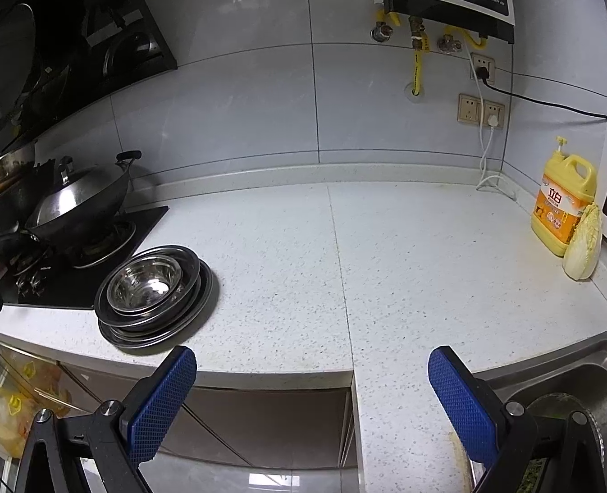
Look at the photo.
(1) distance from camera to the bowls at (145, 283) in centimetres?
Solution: 42.2 cm.
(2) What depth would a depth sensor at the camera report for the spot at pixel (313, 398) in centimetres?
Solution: 35.5 cm.
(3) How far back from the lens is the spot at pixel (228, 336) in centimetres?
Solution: 35.7 cm.
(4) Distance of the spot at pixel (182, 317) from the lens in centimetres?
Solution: 35.9 cm.
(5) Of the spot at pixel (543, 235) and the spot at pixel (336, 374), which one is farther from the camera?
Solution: The spot at pixel (543, 235).
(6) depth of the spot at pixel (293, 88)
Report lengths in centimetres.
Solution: 65.4 cm.
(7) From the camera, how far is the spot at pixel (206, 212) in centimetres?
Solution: 69.3 cm.
